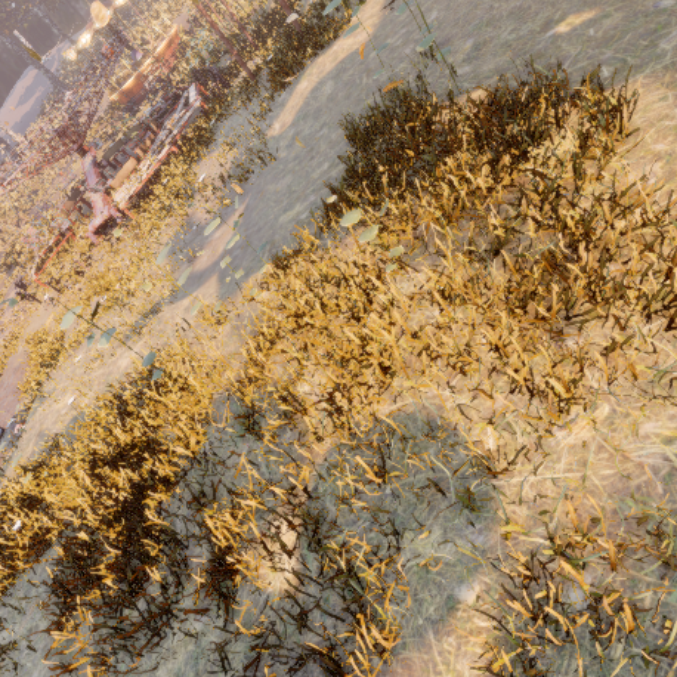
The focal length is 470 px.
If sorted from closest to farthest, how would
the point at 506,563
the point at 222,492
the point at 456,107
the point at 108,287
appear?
the point at 506,563 < the point at 222,492 < the point at 456,107 < the point at 108,287

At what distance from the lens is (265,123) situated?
13.5 meters

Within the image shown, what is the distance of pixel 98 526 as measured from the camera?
21.9 feet

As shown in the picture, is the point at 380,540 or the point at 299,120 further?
the point at 299,120

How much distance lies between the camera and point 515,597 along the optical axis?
3435 mm

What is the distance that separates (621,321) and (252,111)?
13.8 meters

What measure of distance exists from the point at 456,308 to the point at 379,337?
0.94 meters

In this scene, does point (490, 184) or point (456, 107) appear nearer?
point (490, 184)

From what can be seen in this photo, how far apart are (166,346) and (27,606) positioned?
4.97 meters

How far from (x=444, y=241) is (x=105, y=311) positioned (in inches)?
452

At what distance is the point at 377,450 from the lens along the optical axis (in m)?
5.07

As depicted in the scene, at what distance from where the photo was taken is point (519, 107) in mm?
6691

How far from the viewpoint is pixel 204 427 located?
695 cm

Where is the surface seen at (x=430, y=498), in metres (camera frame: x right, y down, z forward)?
(0.87, 1.54, 4.46)

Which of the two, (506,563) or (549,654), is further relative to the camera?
(506,563)

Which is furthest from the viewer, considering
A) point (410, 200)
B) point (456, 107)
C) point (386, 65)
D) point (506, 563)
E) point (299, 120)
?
point (299, 120)

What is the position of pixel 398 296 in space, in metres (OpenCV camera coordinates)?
(0.69, -0.48, 5.63)

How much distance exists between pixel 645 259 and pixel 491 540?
2.93 m

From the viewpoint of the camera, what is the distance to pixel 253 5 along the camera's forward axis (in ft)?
90.6

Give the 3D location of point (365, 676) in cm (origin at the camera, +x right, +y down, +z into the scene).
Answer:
(23, 291, 389)

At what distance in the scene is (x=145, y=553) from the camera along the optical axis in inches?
229

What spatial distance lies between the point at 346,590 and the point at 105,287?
14.2 meters

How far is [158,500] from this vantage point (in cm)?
638
